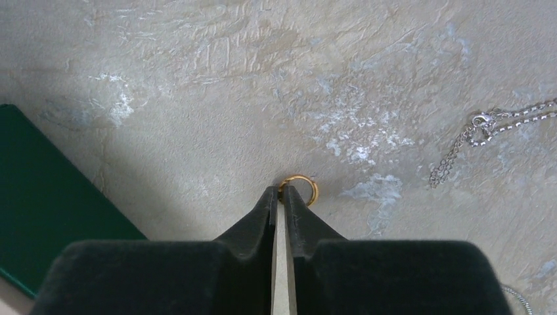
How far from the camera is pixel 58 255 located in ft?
0.380

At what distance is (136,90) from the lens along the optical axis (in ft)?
0.433

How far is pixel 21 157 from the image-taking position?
124 mm

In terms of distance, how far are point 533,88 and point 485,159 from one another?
38mm

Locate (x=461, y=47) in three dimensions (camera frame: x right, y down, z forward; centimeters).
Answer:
(8.0, -5.2, 12.7)

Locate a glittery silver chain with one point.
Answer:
(482, 125)

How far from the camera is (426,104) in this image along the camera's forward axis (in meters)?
0.136

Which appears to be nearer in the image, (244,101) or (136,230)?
(244,101)

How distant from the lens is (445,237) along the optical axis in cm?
16.5

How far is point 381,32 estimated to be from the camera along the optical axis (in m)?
0.124

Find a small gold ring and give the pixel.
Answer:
(304, 189)

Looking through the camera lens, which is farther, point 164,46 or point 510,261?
point 510,261

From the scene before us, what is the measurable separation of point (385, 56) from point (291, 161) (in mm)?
66

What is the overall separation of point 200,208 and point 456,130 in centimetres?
13.8

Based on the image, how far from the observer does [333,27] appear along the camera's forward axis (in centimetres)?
12.3

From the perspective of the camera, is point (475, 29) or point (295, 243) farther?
point (475, 29)

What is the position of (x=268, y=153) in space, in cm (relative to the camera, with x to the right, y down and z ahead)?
(-0.8, -0.4, 14.4)

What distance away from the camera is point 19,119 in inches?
5.21
